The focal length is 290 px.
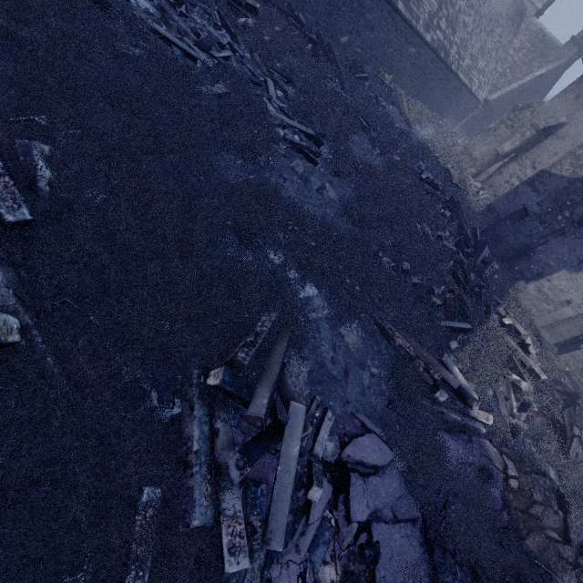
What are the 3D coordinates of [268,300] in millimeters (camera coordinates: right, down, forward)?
(-300, 112, 3770)

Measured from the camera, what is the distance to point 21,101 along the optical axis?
3.37 meters

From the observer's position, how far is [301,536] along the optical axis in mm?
2936

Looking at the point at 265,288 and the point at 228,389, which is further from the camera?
the point at 265,288

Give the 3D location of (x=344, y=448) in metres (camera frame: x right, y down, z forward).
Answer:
(0.65, 1.93, 3.58)

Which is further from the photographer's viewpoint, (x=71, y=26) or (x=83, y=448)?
(x=71, y=26)

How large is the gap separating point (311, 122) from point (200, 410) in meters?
7.52

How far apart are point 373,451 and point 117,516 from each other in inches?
110

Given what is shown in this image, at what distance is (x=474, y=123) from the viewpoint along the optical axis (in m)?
26.9

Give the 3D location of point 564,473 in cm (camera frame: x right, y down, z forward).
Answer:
(596, 397, 636)

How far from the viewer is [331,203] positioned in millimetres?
6750

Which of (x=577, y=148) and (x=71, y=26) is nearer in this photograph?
(x=71, y=26)

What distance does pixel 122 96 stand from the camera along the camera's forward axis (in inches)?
164

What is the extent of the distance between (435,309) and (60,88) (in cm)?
735

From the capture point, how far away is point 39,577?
1801 mm

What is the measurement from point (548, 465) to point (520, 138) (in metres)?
16.6

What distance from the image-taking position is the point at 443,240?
9.18 m

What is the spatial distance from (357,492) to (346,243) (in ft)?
14.0

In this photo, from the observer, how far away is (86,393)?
2.37 meters

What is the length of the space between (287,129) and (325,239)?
12.0 feet

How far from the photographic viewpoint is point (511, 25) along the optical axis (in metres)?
24.7

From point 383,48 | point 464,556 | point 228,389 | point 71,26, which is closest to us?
point 228,389

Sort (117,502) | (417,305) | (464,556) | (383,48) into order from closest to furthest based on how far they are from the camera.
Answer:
(117,502), (464,556), (417,305), (383,48)
